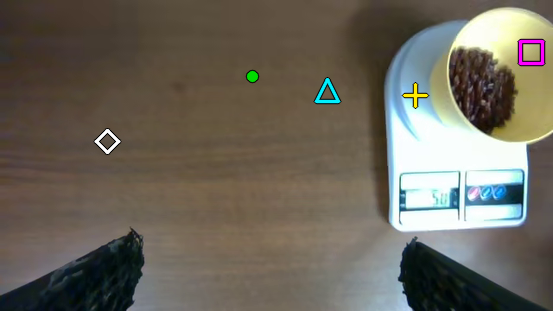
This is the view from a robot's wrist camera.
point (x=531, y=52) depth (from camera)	262 millimetres.
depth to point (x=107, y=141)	297 millimetres.
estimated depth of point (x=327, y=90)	318 millimetres.
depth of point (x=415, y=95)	283 millimetres.
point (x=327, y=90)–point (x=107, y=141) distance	245 millimetres.
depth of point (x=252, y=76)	313 millimetres.
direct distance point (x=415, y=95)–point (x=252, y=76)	172 millimetres.
